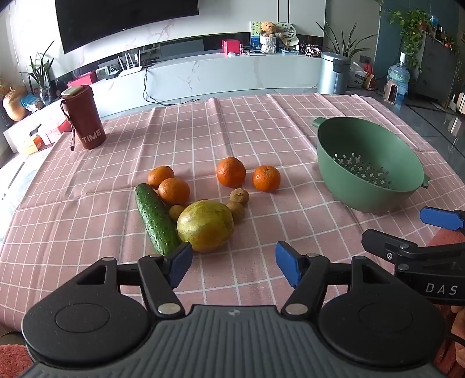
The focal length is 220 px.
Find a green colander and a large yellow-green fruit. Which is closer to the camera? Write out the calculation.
Green colander: pixel (370, 169), depth ≈ 36.7 cm
Large yellow-green fruit: pixel (205, 223), depth ≈ 23.5 cm
Comparison: 23.5 < 36.7
Closer: large yellow-green fruit
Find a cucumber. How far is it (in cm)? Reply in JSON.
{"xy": [162, 233], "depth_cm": 25.0}
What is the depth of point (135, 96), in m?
1.51
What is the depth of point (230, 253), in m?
0.27
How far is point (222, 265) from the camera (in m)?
0.26
